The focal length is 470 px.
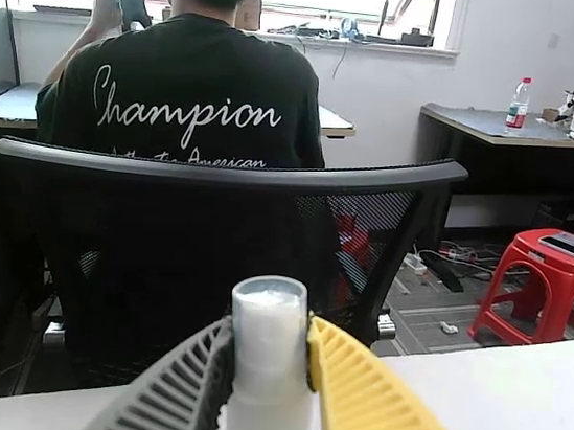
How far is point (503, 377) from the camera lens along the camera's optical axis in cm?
45.5

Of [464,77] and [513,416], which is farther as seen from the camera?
[464,77]

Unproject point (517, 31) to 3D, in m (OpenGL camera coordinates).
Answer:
(0.977, 0.776, -2.045)

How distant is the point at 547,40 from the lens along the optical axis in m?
2.078

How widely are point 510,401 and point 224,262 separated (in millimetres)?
311

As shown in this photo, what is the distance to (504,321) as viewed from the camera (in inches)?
56.22

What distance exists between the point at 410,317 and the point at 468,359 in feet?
3.795

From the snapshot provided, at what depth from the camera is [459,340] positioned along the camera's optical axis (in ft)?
4.913

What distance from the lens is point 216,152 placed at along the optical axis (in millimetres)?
639

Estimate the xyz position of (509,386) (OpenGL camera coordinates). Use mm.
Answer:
(210, -162, -444)

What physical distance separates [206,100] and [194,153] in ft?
0.229

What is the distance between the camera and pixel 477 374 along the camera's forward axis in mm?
459

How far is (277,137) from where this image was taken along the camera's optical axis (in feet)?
2.162

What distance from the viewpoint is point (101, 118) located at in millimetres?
618

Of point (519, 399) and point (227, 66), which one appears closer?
point (519, 399)

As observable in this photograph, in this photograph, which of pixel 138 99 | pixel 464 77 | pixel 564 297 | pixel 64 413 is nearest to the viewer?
pixel 64 413

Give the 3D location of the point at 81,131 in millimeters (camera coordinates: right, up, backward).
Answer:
(-273, 111, -632)

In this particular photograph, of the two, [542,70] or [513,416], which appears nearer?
[513,416]

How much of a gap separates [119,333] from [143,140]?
0.246 m

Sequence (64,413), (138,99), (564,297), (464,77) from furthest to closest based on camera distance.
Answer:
(464,77), (564,297), (138,99), (64,413)

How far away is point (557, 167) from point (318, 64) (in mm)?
1174

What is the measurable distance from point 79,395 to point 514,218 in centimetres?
228.6

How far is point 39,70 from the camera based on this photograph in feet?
5.620
